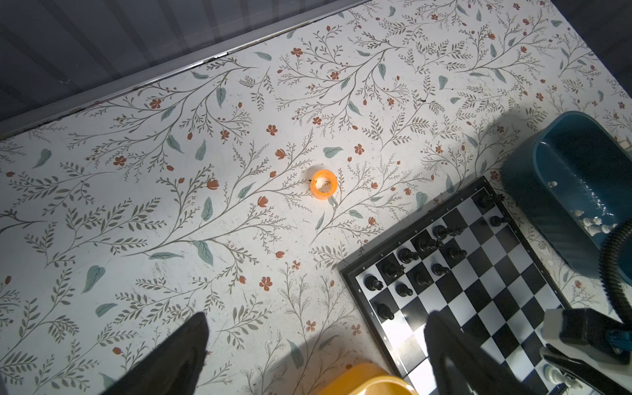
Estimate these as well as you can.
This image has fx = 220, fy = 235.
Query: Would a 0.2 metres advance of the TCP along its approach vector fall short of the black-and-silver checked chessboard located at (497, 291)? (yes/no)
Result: No.
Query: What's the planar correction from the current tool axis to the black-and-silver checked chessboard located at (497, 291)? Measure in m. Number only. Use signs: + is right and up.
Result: (0.27, -0.17)
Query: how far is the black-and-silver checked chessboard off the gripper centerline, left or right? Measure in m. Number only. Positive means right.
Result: 0.27
